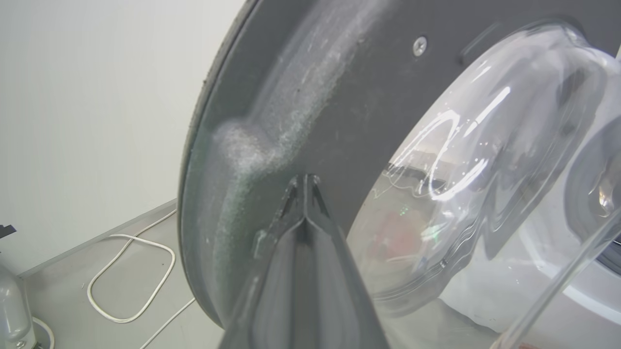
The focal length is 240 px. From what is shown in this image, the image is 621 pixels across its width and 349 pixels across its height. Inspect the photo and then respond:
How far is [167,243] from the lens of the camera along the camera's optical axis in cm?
77.3

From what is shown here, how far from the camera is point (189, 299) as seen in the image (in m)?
0.62

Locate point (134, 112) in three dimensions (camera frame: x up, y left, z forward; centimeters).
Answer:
(16.0, 49.6, 66.8)

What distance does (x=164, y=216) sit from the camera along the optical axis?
0.87 m

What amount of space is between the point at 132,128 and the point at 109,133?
0.06m

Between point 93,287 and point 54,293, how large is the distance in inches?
4.04

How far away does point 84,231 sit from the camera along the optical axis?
71.7 cm

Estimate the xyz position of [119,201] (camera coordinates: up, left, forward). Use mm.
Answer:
(-109, 607, 748)

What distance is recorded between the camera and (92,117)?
24.11 inches

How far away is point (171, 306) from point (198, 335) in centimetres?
11.8

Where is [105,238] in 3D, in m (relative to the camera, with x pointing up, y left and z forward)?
(-0.240, 0.687, 0.782)

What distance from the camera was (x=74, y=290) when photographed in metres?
0.63

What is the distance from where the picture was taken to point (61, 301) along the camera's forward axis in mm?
596

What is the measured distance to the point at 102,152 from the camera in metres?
0.66

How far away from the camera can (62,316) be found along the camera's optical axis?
56.5 cm

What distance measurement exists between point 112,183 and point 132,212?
127 mm

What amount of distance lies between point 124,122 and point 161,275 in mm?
453
